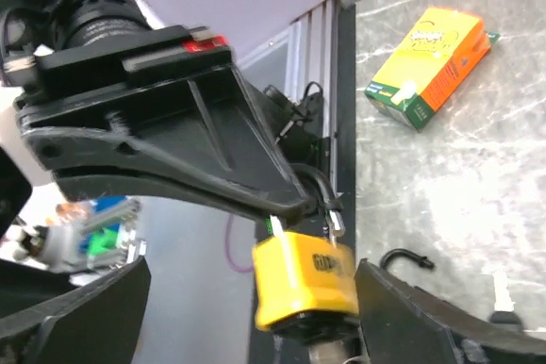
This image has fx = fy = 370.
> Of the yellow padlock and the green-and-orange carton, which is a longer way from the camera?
The green-and-orange carton is more distant.
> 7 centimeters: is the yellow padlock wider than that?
No
